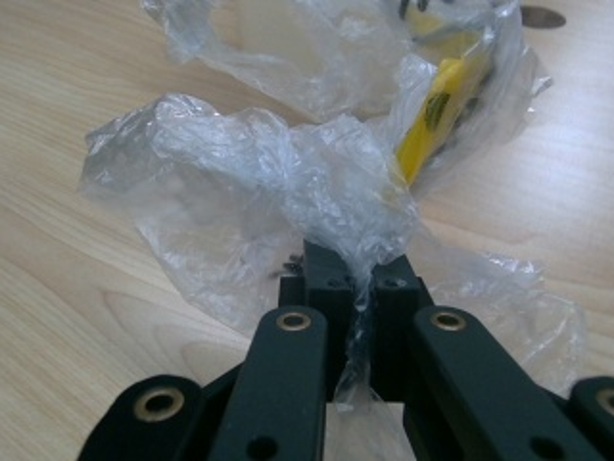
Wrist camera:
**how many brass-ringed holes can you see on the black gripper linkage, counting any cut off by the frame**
There are four brass-ringed holes in view.

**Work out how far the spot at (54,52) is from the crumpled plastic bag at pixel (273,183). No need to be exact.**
Straight line: 31 cm.

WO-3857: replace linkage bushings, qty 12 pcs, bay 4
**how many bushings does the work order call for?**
The work order calls for 12 pcs.

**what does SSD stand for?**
Solid-state drive

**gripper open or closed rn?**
The gripper is closed, or very nearly so.

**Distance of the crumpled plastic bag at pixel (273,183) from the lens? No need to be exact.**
That's 12 cm.

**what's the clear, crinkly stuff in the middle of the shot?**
It's thin, clear plastic, like bags or wrapping.

